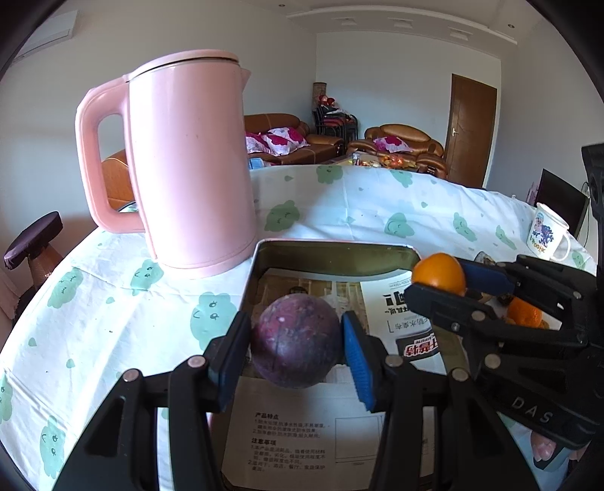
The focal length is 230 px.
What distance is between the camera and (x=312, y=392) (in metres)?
0.14

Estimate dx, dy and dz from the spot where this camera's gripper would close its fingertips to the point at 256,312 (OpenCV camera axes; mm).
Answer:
(-33, 12, 65)

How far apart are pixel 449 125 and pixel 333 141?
2209 mm

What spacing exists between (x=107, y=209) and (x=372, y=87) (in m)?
4.56

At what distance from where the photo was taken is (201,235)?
0.22 m

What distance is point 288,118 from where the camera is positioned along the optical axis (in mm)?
3034

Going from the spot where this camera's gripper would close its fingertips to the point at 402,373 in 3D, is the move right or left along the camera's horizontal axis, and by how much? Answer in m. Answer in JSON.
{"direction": "right", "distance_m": 0.038}

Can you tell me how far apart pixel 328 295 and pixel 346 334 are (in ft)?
0.36

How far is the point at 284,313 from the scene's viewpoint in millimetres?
105

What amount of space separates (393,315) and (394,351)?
0.04m

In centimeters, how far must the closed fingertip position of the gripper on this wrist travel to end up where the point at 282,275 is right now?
9.9

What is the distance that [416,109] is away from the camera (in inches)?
118.55

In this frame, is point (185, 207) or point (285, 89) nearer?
point (185, 207)

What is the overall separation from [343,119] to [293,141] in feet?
4.70

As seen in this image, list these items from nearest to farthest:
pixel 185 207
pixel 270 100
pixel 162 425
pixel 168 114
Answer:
pixel 162 425 < pixel 168 114 < pixel 185 207 < pixel 270 100

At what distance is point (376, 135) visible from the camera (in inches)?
130.57

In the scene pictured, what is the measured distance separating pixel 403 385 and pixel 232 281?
0.20m

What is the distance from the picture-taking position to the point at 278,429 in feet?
0.38

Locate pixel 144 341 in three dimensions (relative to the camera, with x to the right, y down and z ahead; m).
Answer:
(-0.134, 0.073, 0.164)

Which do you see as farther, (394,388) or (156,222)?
(156,222)

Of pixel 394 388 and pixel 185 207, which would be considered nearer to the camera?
pixel 394 388

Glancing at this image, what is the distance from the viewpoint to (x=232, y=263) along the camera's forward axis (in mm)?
248

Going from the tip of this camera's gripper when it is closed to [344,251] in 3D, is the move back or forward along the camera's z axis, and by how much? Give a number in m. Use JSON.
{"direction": "forward", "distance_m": 0.081}

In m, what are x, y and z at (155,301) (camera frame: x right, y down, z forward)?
(-0.144, 0.044, 0.203)

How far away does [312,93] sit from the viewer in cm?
364.5

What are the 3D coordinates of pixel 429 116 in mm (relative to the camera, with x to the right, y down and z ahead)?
(2333, -2468, 2961)

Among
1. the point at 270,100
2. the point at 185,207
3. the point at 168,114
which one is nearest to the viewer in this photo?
the point at 168,114
